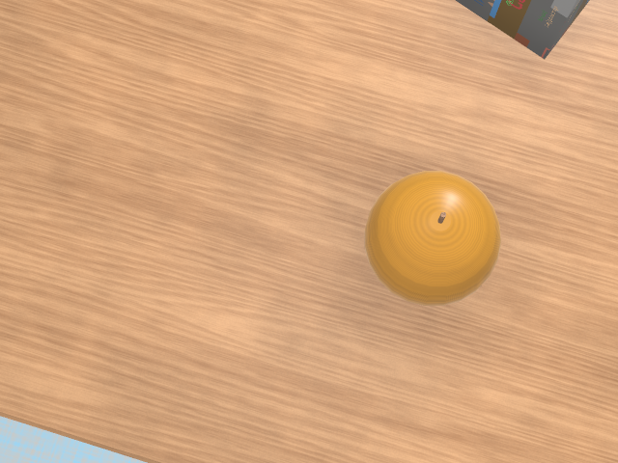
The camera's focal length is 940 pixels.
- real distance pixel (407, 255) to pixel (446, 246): 19 mm
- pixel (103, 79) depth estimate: 519 mm
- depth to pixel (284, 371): 476 mm
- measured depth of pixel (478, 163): 506 mm
